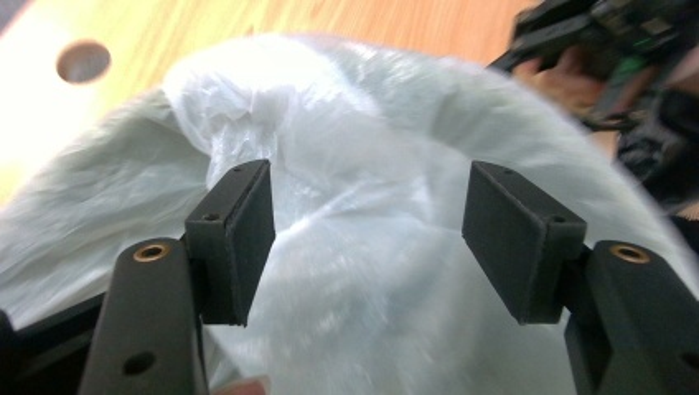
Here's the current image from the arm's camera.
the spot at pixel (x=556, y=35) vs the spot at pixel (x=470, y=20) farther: the spot at pixel (x=470, y=20)
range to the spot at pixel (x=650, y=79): 22 centimeters
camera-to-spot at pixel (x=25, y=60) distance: 34 centimeters
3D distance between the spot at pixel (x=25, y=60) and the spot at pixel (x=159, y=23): 13 centimeters
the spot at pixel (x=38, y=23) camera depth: 35 centimeters
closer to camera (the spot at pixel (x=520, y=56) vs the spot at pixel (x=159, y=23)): the spot at pixel (x=520, y=56)
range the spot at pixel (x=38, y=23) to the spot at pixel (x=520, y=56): 45 centimeters
